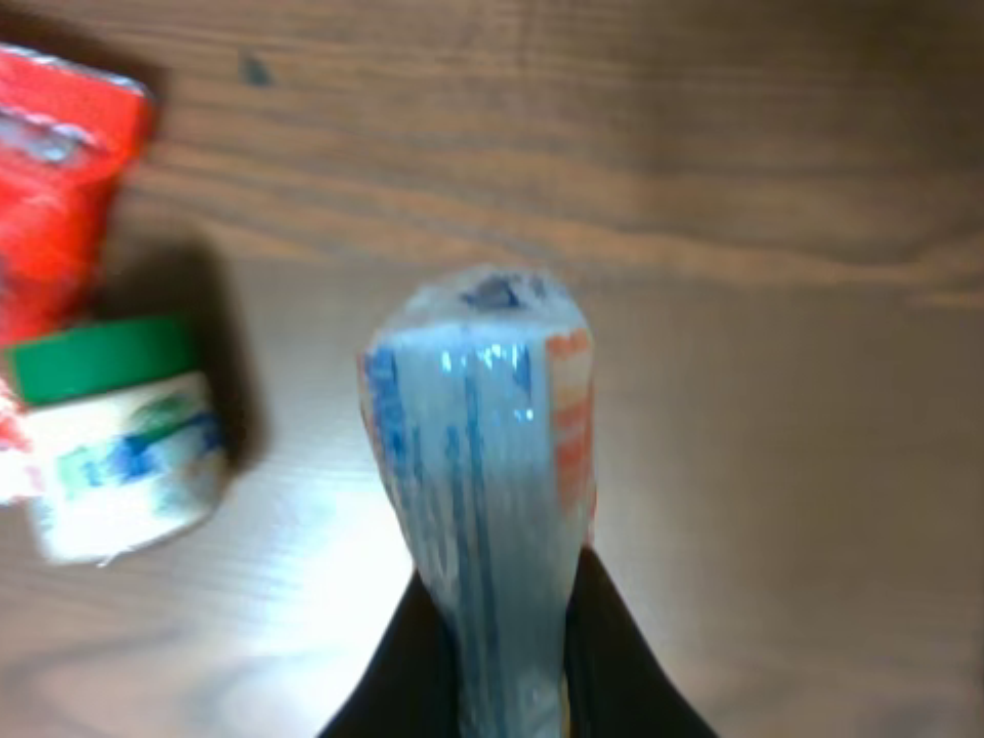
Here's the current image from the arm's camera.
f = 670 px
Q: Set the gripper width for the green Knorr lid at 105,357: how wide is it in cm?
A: approx. 2.4 cm
